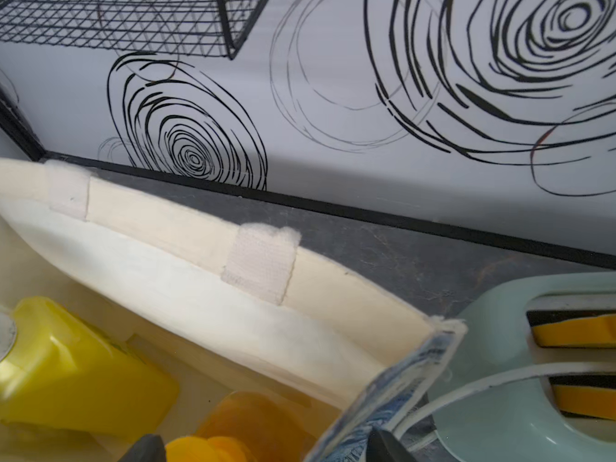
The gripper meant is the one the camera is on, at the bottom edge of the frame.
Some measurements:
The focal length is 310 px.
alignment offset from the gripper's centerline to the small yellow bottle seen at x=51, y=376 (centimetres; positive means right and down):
-15.3, 7.2
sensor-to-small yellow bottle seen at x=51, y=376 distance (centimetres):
21.9
